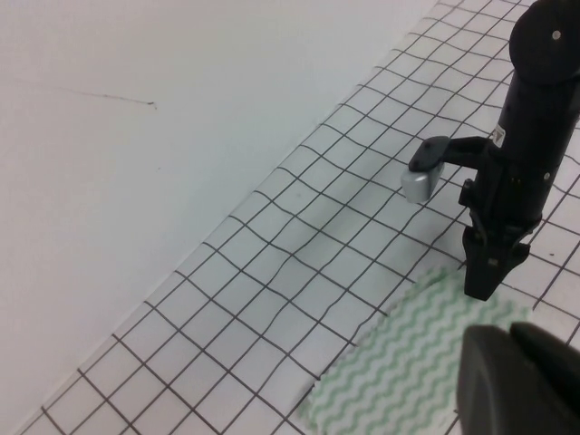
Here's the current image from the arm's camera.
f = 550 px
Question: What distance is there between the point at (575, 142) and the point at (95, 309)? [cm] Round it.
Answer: 60 centimeters

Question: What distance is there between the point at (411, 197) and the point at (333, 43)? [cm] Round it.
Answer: 33 centimeters

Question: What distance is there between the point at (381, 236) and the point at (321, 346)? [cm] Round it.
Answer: 16 centimeters

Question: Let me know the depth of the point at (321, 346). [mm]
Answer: 559 millimeters

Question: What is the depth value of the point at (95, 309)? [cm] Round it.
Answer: 57 centimeters

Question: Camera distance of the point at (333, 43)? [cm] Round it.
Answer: 74 centimeters

